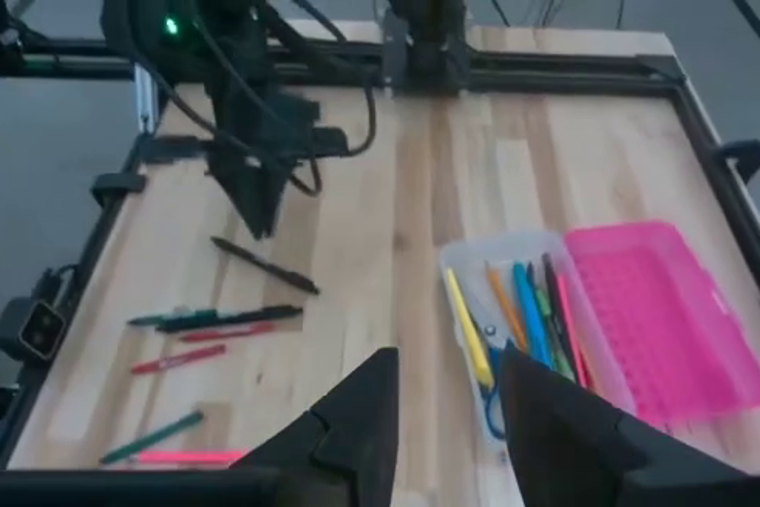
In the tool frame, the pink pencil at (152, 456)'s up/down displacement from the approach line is 0.233 m down.
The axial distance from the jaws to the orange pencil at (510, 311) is 0.369 m.
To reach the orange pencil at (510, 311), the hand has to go right.
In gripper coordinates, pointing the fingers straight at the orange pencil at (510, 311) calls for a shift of 0.097 m to the right and 0.152 m down.
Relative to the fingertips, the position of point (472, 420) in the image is lower.
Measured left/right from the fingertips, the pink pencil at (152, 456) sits 0.224 m to the left.
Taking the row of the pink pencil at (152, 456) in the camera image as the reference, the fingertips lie above it.
